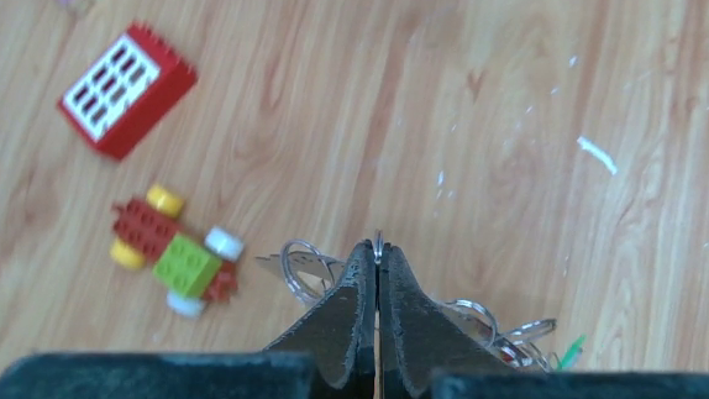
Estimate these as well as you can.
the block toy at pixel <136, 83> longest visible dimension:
9.8 cm.
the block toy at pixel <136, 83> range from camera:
42.0 cm.
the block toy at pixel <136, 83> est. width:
6.8 cm.
